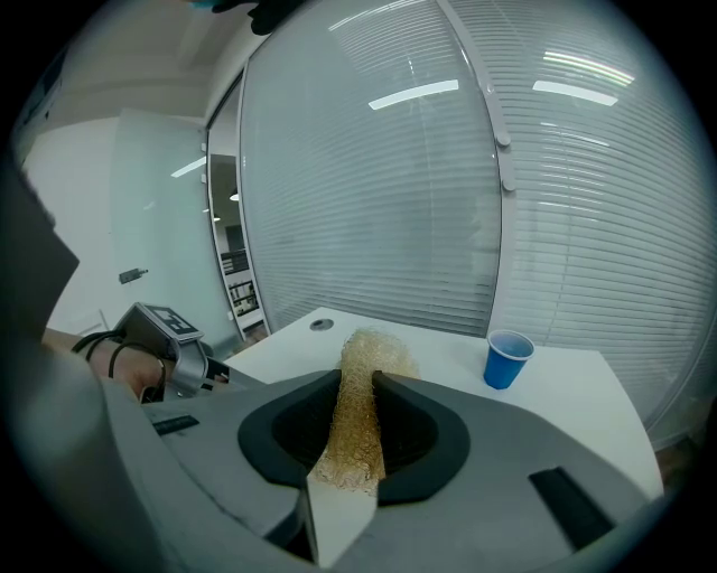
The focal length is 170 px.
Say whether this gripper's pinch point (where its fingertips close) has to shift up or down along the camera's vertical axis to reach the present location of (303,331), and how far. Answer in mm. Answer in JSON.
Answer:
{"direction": "down", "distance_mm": 72}

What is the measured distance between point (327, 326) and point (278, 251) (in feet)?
1.475

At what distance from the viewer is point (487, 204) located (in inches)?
11.37

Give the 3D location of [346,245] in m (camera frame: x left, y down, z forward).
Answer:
(0.037, -0.118, 0.505)

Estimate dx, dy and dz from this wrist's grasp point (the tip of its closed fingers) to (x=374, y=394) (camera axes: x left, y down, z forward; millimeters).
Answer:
(-17, 18, -9)

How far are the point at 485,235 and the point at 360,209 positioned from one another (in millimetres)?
320

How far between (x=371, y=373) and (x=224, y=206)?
8.979 ft

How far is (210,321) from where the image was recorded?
1.296 meters

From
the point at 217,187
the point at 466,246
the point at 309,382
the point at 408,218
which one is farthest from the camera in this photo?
the point at 217,187

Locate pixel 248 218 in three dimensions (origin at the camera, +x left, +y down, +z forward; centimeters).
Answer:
(58.4, -34.7, 76.9)

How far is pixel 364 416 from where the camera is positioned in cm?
9.0

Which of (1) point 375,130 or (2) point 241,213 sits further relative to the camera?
(2) point 241,213

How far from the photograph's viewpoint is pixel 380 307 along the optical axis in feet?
1.656

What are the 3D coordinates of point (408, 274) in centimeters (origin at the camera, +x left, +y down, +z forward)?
(-13.0, -2.5, 43.2)

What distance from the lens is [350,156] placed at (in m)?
0.408

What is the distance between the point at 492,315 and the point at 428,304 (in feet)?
0.528

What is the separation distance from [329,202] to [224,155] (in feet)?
6.188

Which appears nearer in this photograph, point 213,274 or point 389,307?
point 389,307

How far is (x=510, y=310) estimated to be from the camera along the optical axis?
12.49 inches

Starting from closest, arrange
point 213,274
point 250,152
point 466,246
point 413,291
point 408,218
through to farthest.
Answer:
point 466,246 → point 408,218 → point 413,291 → point 250,152 → point 213,274

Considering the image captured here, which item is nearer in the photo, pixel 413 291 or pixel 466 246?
pixel 466 246

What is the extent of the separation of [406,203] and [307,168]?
36.4cm

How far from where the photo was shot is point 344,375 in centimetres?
10.5

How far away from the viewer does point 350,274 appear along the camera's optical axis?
1.738 ft

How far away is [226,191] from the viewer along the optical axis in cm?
176.1

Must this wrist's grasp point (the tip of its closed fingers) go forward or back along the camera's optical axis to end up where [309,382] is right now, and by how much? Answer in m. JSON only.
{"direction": "back", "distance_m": 0.019}

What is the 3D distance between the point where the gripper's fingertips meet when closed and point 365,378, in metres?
0.015
